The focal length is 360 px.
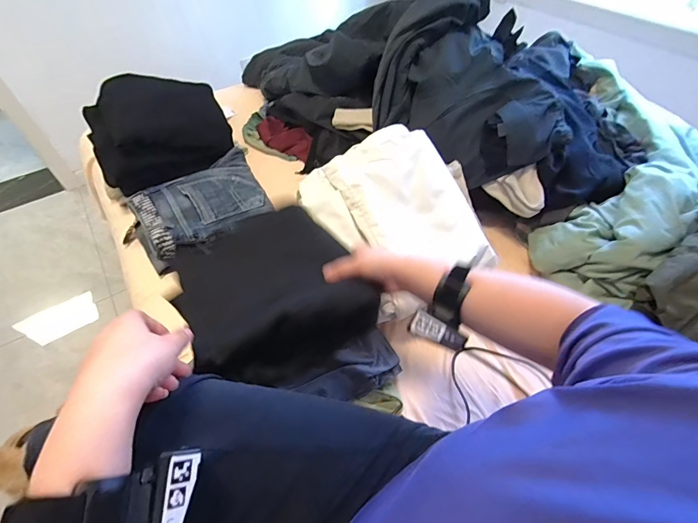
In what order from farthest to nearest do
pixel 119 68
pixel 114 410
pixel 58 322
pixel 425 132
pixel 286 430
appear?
pixel 119 68 > pixel 58 322 > pixel 425 132 > pixel 286 430 > pixel 114 410

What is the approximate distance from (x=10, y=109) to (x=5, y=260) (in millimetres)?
650

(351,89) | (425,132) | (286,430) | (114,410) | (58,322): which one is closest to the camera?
(114,410)

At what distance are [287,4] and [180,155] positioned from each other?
1712mm

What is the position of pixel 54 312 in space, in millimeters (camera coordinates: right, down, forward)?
(-1029, 179, 1267)

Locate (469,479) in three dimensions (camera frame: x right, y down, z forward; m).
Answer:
(0.080, 0.145, 0.239)

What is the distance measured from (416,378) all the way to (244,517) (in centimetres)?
41.7

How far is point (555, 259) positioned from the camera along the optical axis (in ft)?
2.482

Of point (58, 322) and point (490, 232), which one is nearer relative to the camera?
point (490, 232)

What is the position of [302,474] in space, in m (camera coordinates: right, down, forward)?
(-0.044, 0.204, 0.347)

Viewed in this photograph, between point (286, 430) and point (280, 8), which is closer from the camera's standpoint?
point (286, 430)

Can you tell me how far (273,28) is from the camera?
7.223ft

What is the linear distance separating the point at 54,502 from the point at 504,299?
41.2 centimetres

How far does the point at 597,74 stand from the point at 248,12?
1923 millimetres

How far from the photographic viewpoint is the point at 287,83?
3.736 ft

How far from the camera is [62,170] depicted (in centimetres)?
182.1

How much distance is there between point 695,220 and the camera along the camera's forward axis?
0.668 m

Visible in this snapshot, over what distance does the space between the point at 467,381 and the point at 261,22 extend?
235.5 cm

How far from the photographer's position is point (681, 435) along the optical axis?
0.645ft

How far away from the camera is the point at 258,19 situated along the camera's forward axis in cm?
215.4

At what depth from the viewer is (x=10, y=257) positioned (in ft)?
4.916

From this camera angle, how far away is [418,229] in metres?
0.722
